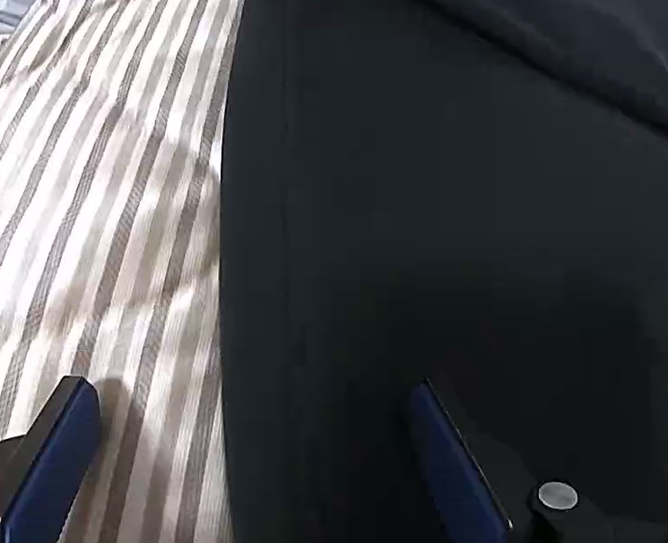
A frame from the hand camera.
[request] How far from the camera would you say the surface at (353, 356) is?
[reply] 12.4cm
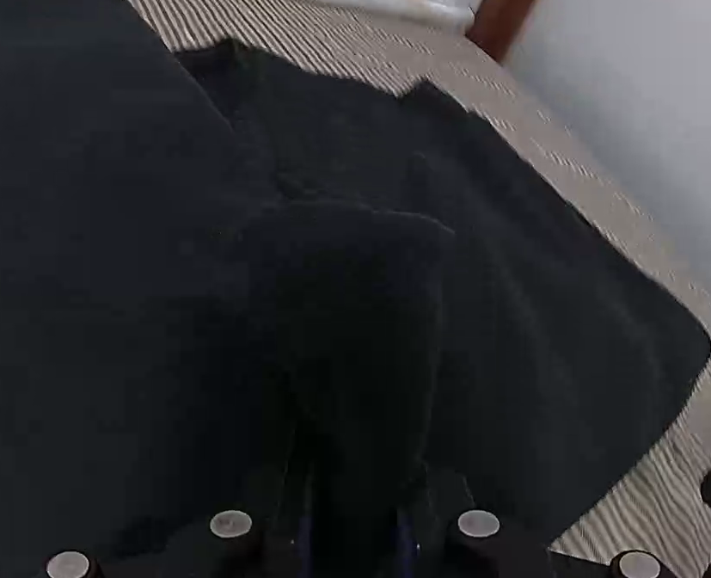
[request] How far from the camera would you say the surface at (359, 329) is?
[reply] 9.5cm
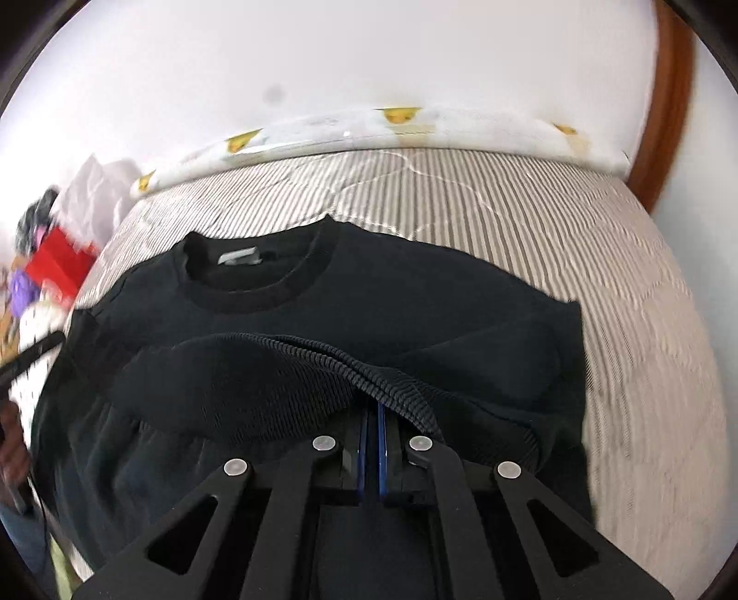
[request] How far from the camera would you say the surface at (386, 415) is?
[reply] 9.8cm
